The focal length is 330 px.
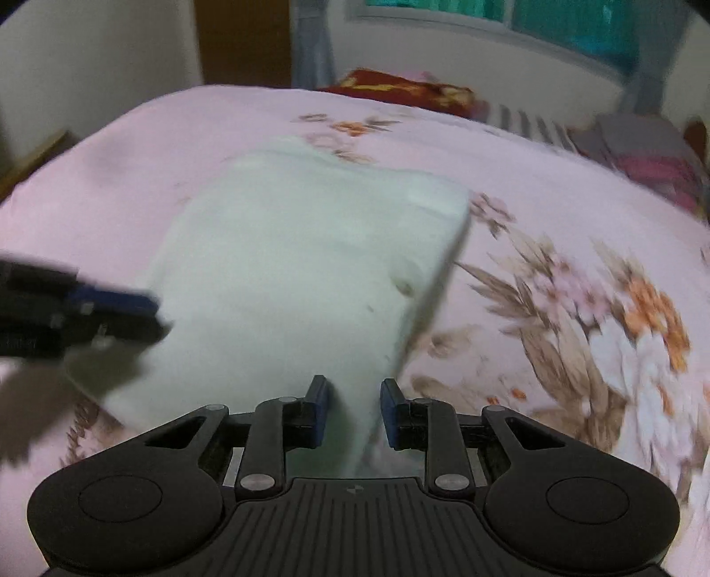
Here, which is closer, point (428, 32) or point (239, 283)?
point (239, 283)

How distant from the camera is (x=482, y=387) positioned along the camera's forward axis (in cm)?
15.9

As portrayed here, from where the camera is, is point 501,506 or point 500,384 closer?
point 501,506

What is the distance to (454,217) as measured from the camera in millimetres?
228

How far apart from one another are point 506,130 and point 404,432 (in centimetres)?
142.9

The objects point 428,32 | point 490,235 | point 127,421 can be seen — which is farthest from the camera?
point 428,32

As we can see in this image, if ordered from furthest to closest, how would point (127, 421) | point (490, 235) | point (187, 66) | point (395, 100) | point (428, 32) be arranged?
1. point (187, 66)
2. point (428, 32)
3. point (395, 100)
4. point (490, 235)
5. point (127, 421)

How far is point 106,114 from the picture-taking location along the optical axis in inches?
54.04

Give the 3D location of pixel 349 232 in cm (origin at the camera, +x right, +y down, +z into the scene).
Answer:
(-0.5, -4.7, 20.3)

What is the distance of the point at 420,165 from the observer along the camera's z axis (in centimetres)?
29.7

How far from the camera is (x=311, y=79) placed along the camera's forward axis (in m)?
1.528

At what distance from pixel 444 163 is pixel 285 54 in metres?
1.938

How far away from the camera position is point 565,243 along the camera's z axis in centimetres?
23.5

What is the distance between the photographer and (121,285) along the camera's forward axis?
0.619 feet

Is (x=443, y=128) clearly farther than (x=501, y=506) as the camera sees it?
Yes

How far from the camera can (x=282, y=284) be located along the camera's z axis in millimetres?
155

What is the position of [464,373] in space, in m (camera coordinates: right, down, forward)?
(0.056, 0.034, 0.163)

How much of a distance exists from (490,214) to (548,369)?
0.465 feet

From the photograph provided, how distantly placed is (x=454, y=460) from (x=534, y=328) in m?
0.149

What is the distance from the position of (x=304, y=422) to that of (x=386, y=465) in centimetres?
5.4

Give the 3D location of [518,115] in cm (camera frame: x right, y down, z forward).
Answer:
(80.0, -95.0, 129.1)

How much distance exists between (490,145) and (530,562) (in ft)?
1.362

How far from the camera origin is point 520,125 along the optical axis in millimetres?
1193
